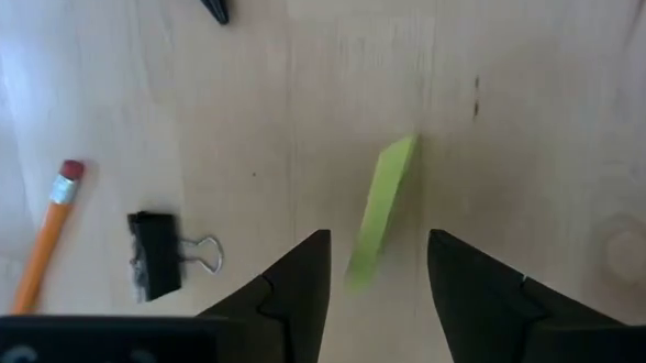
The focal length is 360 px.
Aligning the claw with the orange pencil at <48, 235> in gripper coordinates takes 14.4 cm to the left and 2.3 cm down.
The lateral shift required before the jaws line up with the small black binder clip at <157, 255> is 8.2 cm to the left.
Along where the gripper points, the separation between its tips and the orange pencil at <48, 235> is 4.8 cm.
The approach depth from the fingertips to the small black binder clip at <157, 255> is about 2.7 cm.
